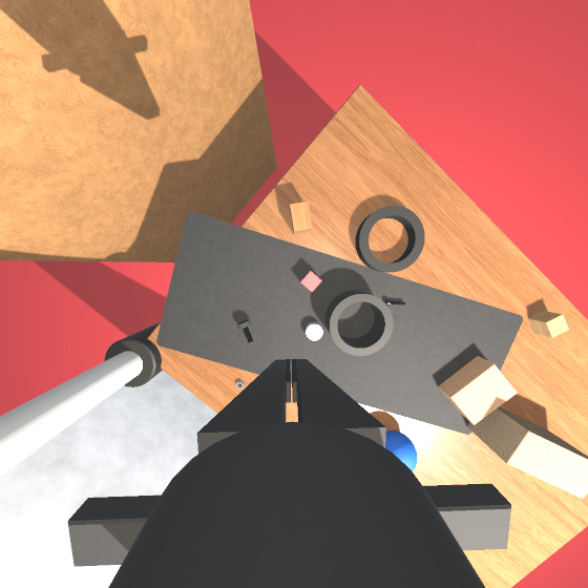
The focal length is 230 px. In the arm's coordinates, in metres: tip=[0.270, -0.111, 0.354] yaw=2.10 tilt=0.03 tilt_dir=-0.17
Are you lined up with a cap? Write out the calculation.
Cap: pixel (314, 331)
Where the gripper would land: (292, 299)
Offset right in the image ≈ 0.038 m
Offset up in the image ≈ -0.054 m
Image right, in the arm's axes = (cos(yaw), sin(yaw)) = (cos(2.10), sin(2.10)) = (-0.505, 0.863)
Image up, in the arm's axes = (-sin(yaw), cos(yaw)) = (-0.863, -0.505)
Move = offset right * image right + offset up * image up = 0.038 * (-0.505, 0.863) + (-0.054) * (-0.863, -0.505) = (0.027, 0.060) m
New position = tip + move = (0.270, -0.111) + (0.027, 0.060) = (0.297, -0.051) m
Distance to move = sqrt(0.027^2 + 0.060^2) = 0.066 m
Lined up (within 0.02 m)? 0.066 >= 0.02, so no
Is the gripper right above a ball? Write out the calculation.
Ball: pixel (401, 447)
Where the gripper would land: (292, 299)
Offset right in the image ≈ 0.181 m
Offset up in the image ≈ -0.249 m
Image right, in the arm's axes = (cos(yaw), sin(yaw)) = (cos(2.10), sin(2.10)) = (-0.505, 0.863)
Image up, in the arm's axes = (-sin(yaw), cos(yaw)) = (-0.863, -0.505)
Move = offset right * image right + offset up * image up = 0.181 * (-0.505, 0.863) + (-0.249) * (-0.863, -0.505) = (0.123, 0.282) m
New position = tip + move = (0.270, -0.111) + (0.123, 0.282) = (0.393, 0.171) m
Distance to move = sqrt(0.123^2 + 0.282^2) = 0.308 m
Lined up (within 0.02 m)? 0.308 >= 0.02, so no
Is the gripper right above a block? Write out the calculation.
Block: pixel (300, 217)
Where the gripper would land: (292, 299)
Offset right in the image ≈ 0.014 m
Offset up in the image ≈ 0.132 m
Image right, in the arm's axes = (cos(yaw), sin(yaw)) = (cos(2.10), sin(2.10)) = (-0.505, 0.863)
Image up, in the arm's axes = (-sin(yaw), cos(yaw)) = (-0.863, -0.505)
Move = offset right * image right + offset up * image up = 0.014 * (-0.505, 0.863) + 0.132 * (-0.863, -0.505) = (-0.121, -0.055) m
New position = tip + move = (0.270, -0.111) + (-0.121, -0.055) = (0.149, -0.166) m
Distance to move = sqrt((-0.121)^2 + (-0.055)^2) = 0.133 m
Lined up (within 0.02 m)? 0.133 >= 0.02, so no
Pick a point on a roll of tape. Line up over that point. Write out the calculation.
Roll of tape: pixel (372, 336)
Where the gripper would land: (292, 299)
Offset right in the image ≈ 0.136 m
Offset up in the image ≈ -0.063 m
Image right, in the arm's axes = (cos(yaw), sin(yaw)) = (cos(2.10), sin(2.10)) = (-0.505, 0.863)
Image up, in the arm's axes = (-sin(yaw), cos(yaw)) = (-0.863, -0.505)
Move = offset right * image right + offset up * image up = 0.136 * (-0.505, 0.863) + (-0.063) * (-0.863, -0.505) = (-0.014, 0.149) m
New position = tip + move = (0.270, -0.111) + (-0.014, 0.149) = (0.256, 0.038) m
Distance to move = sqrt((-0.014)^2 + 0.149^2) = 0.150 m
Lined up before moving (within 0.02 m)? 0.150 >= 0.02, so no
